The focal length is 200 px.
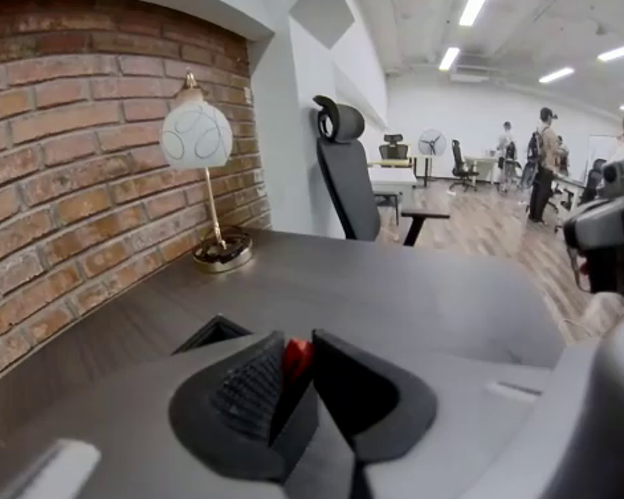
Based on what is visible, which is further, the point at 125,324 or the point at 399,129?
the point at 399,129

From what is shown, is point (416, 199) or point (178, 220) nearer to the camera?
point (178, 220)

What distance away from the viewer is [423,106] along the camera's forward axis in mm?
4019

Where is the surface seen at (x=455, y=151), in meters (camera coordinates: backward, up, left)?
(-3.788, 2.142, -3.299)

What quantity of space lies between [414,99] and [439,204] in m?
3.092

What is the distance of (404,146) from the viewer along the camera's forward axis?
3235 millimetres

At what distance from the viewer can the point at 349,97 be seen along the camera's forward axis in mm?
1625

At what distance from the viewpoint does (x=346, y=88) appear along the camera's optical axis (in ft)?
4.528

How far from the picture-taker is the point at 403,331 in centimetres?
25.5

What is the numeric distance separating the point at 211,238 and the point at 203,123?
29.5 centimetres

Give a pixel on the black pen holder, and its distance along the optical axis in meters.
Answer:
[209,331], 0.136 meters

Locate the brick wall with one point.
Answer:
(11, 178)

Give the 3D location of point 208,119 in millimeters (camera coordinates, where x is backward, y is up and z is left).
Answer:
(-253, 207, 161)

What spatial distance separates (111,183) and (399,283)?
0.602 metres

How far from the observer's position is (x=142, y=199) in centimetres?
35.2

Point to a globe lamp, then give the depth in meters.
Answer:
(196, 138), 0.250 meters

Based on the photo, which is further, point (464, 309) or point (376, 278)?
point (376, 278)

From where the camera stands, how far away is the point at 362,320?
27.9 cm

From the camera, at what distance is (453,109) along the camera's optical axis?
3775mm

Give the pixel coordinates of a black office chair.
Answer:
[343,172]

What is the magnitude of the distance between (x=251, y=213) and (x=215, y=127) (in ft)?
1.509

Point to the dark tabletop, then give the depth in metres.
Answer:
(420, 283), 0.337 metres
